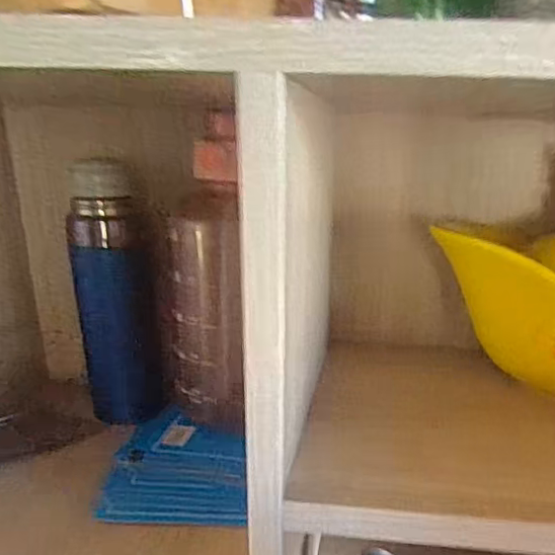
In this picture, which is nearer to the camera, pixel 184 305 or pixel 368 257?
pixel 184 305

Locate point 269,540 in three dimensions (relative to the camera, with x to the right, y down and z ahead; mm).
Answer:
(-4, 149, 305)

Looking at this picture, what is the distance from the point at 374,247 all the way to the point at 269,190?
323mm

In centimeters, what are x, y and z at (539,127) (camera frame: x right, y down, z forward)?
(23.7, -12.9, 53.6)

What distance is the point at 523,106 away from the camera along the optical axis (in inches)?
21.12

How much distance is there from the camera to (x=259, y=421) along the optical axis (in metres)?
0.291

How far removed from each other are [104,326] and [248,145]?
344 mm

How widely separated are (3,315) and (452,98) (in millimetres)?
468

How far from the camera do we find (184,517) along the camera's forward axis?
0.455m

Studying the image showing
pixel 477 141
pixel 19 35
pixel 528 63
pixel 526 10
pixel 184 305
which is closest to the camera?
pixel 528 63

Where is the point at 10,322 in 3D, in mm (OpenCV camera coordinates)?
(-263, 52, 606)

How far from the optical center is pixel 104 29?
0.267m

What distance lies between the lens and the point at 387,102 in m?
0.547

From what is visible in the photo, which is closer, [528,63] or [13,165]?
[528,63]

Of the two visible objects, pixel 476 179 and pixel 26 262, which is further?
pixel 26 262

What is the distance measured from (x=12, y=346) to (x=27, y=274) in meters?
0.082

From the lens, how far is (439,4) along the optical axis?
452mm

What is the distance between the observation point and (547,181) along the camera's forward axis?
54.1 cm

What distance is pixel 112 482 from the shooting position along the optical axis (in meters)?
0.432

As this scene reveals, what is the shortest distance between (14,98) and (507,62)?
1.711 ft

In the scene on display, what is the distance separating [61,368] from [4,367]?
3.80 inches

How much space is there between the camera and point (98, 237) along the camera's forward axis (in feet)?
1.782

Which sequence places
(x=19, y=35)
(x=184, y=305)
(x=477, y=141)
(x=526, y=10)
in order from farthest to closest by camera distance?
1. (x=477, y=141)
2. (x=184, y=305)
3. (x=526, y=10)
4. (x=19, y=35)
